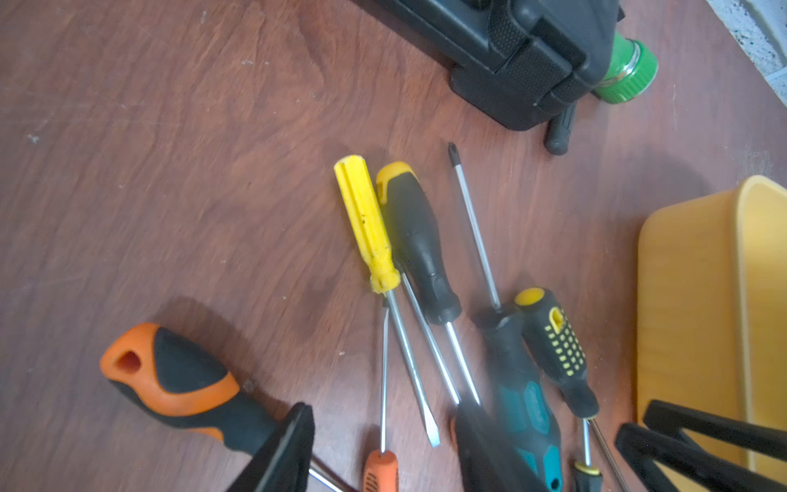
Input: If y grows downward from the top of the photo, does the orange-and-black rubber-handled screwdriver near (173, 380) have a smaller y than the slim yellow-handled screwdriver near (351, 169)?
Output: No.
Input: Suppose a light puff of air blows the slim yellow-handled screwdriver near (351, 169) slightly toward the camera's left. Do the slim yellow-handled screwdriver near (351, 169) and the orange-and-black rubber-handled screwdriver near (173, 380) end up closer together or further apart?
Output: Closer together.
Input: If the orange-and-black rubber-handled screwdriver near (173, 380) is the target, which direction of camera turn would worsen the aim, right or left?
Output: Right.
Input: In photo terms, if a rope tied to the black tool case near (528, 50) is pulled rightwards, does the black tool case near (528, 50) move away from the centre or toward the centre?
Output: Away from the centre.
